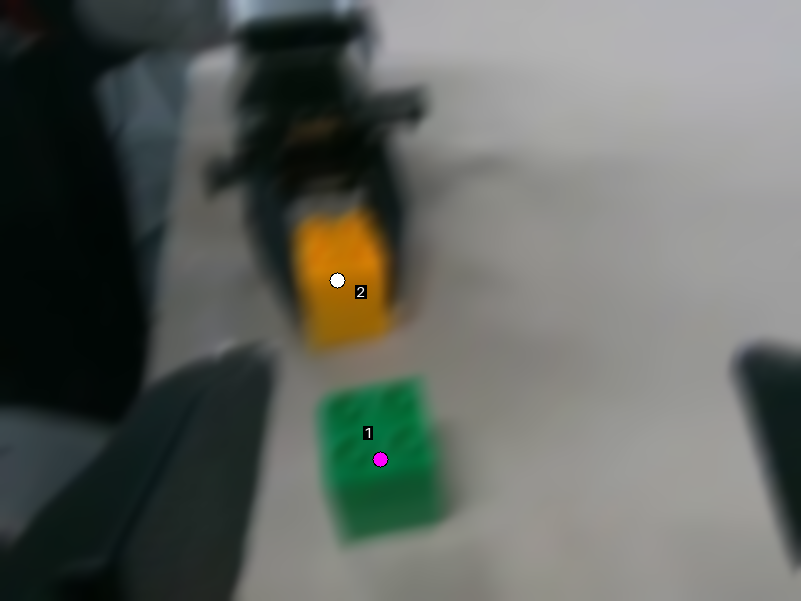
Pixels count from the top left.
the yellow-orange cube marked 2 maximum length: 0.047 meters
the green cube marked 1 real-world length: 0.045 meters
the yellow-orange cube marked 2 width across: 0.031 meters
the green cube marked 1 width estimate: 0.031 meters
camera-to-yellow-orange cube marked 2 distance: 0.237 meters
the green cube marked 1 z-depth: 0.184 meters
